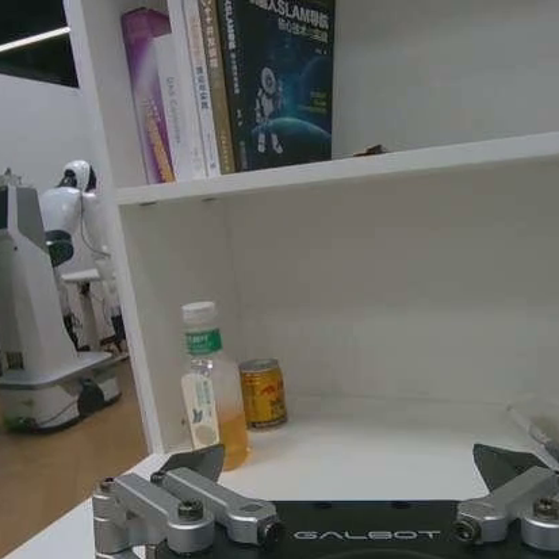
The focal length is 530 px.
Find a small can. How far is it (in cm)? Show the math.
Position in the image: (261, 378)
Edges: (259, 359), (267, 427)
Apparent span = √((267 − 259)² + (427 − 359)²) = 68 px
True span ≈ 9.7 cm
Distance from the camera = focal length × true span ÷ apparent span = 530 × 9.7 ÷ 68 = 75.6 cm
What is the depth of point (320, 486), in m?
0.591
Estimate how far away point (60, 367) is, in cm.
284.4
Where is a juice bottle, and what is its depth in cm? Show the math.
Position in the image: (210, 379)
Edges: (183, 390), (239, 382)
Apparent span = √((239 − 183)² + (390 − 382)²) = 57 px
True span ≈ 6.7 cm
Distance from the camera = focal length × true span ÷ apparent span = 530 × 6.7 ÷ 57 = 62.3 cm
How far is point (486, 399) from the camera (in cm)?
76.4
